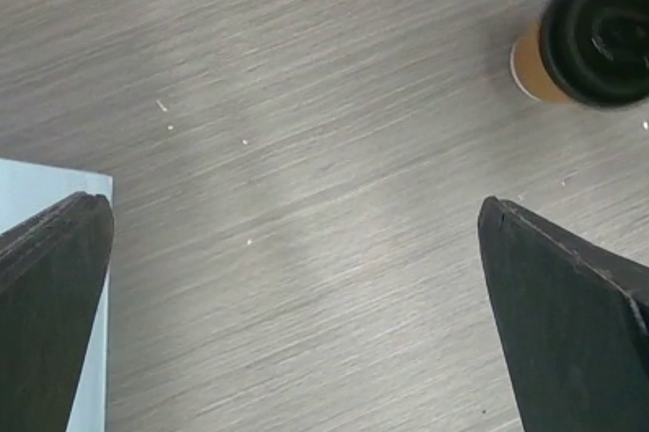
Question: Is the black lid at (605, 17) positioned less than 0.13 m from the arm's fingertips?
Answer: no

